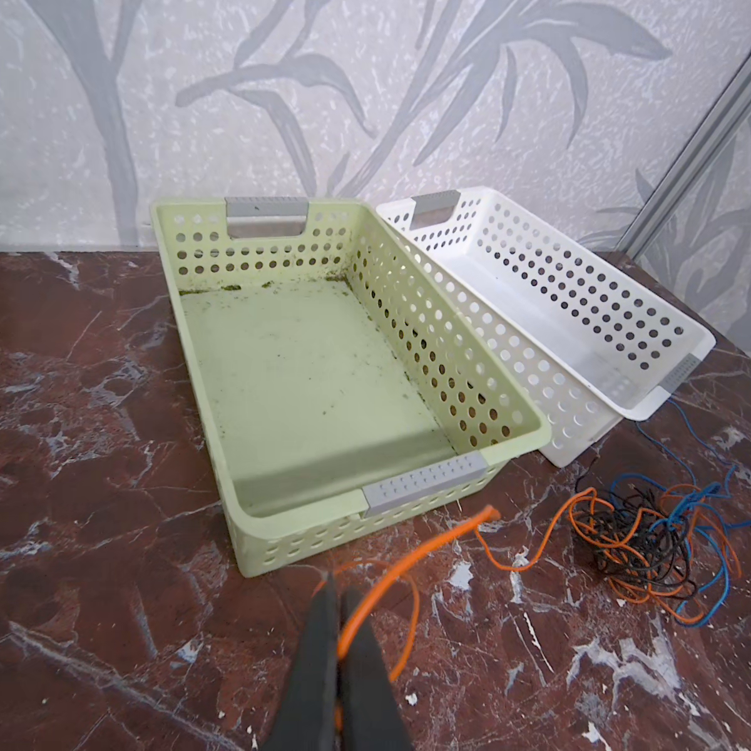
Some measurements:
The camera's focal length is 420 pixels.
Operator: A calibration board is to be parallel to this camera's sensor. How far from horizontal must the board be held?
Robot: 47°
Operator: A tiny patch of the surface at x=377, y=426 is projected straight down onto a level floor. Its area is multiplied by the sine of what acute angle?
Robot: 89°
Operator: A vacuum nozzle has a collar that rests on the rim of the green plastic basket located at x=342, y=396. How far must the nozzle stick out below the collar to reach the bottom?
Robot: 8.1cm
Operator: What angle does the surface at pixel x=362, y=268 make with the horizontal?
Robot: 86°
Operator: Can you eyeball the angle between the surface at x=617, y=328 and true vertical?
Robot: 3°
